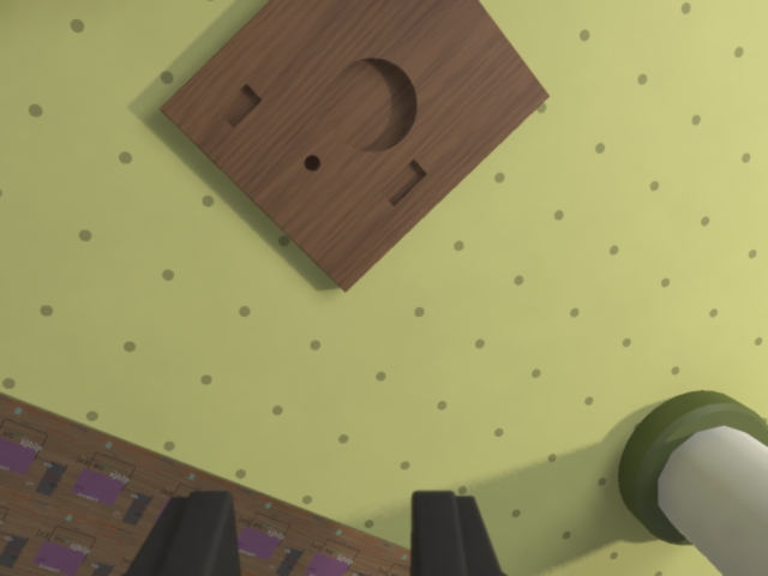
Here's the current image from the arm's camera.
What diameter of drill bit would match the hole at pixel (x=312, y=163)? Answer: 0.3 in
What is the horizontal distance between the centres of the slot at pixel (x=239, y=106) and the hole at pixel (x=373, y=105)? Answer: 2.2 in
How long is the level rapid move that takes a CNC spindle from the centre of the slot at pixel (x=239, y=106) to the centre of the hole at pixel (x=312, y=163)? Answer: 1.5 in
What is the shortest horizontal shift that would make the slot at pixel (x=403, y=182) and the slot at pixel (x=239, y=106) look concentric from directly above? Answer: 3.1 in
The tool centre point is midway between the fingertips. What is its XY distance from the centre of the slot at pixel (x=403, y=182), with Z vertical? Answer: 2.9 in
